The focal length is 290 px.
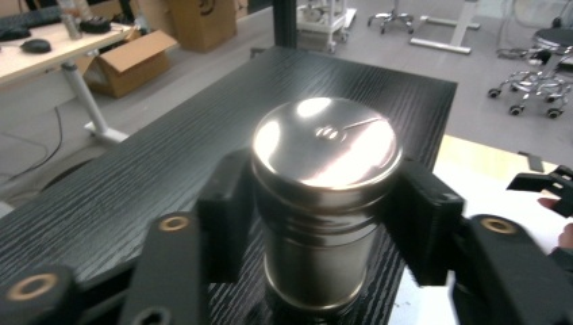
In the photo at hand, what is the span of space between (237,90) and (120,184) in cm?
12.6

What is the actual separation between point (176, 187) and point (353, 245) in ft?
0.43

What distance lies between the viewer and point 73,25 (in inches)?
41.13

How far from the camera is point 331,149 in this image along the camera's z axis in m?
0.07

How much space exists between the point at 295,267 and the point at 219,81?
0.23m

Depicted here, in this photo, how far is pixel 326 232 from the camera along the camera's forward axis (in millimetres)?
65

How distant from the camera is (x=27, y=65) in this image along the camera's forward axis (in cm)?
89.9

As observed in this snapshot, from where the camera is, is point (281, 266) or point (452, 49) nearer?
point (281, 266)

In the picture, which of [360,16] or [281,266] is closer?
[281,266]

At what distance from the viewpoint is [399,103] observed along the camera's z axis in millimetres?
238

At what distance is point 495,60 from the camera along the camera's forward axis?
2.33 meters

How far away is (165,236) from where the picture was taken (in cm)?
6.4

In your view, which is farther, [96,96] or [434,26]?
[434,26]

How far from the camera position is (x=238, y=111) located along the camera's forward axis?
23.2 cm

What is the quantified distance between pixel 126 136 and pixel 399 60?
2044mm

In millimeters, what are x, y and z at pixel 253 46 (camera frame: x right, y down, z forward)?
(-303, -1045, 2634)

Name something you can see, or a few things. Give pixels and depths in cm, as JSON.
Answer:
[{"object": "canister", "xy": [325, 197], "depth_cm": 5.9}]

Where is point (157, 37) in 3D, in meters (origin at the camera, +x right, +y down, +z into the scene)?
(-0.900, -0.872, 2.024)
